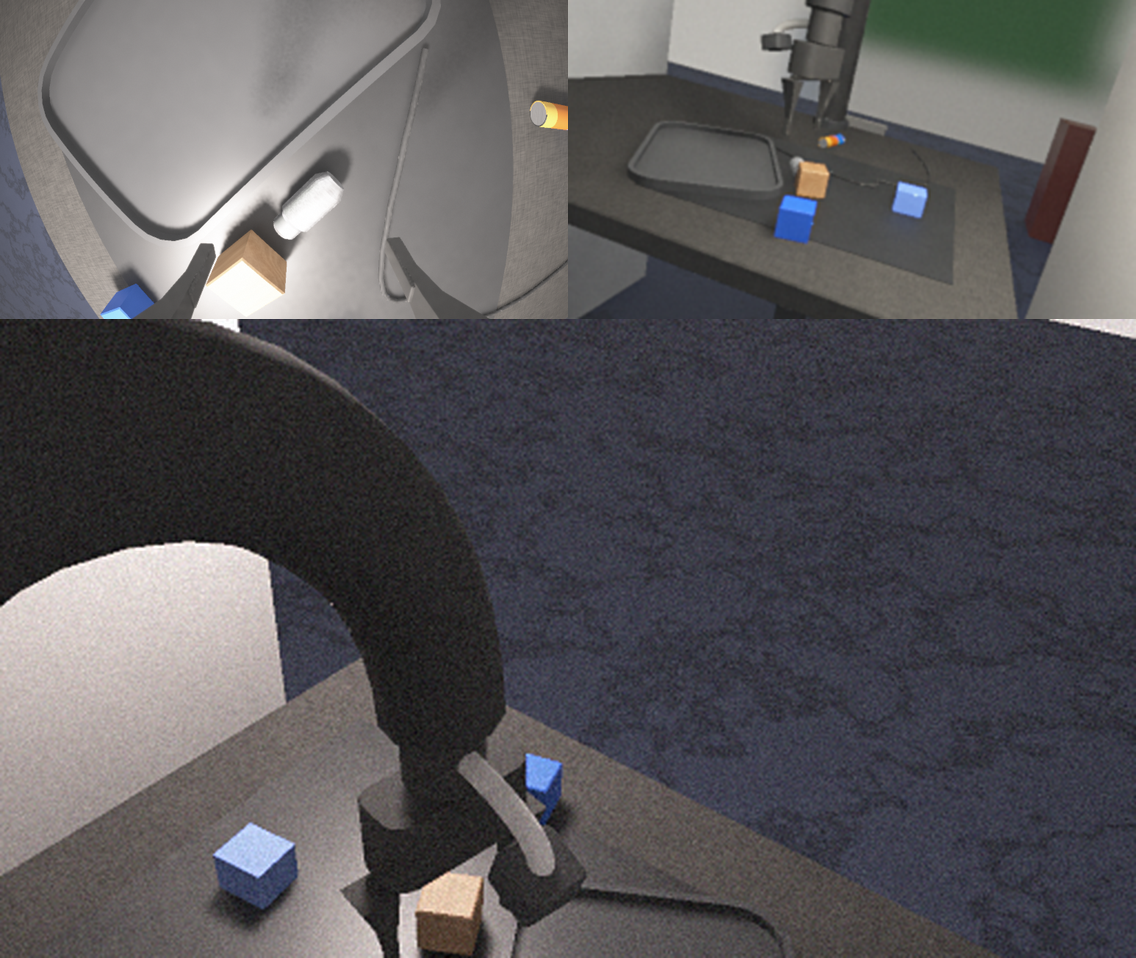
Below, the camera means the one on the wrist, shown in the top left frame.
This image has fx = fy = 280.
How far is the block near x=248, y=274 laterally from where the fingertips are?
My estimate is 3.2 centimeters left.
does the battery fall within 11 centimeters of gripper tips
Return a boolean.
False
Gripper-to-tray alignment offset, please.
It needs 5.8 centimeters left and 6.6 centimeters up.
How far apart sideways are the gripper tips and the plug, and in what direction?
My estimate is 0.6 centimeters right.
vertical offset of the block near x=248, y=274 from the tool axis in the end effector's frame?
The block near x=248, y=274 is 4.2 centimeters down.
